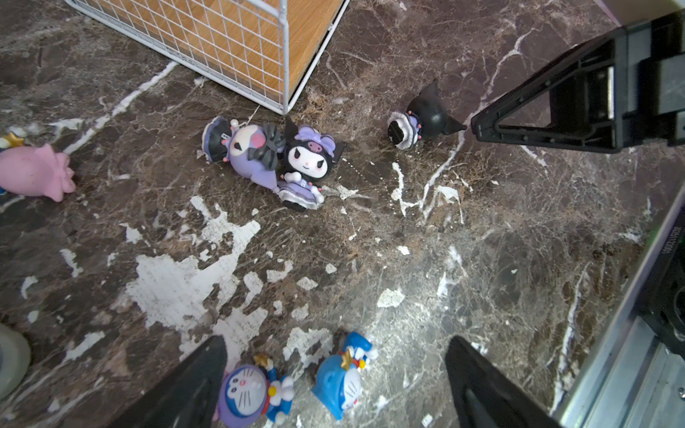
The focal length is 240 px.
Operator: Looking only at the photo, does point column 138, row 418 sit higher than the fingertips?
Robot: No.
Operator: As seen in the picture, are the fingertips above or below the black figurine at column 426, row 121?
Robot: Below.
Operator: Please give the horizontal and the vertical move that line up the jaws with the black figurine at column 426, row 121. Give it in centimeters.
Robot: 8.0 centimeters to the right and 6.1 centimeters up.
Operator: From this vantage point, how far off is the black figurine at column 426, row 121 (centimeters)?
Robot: Approximately 20.8 centimeters.
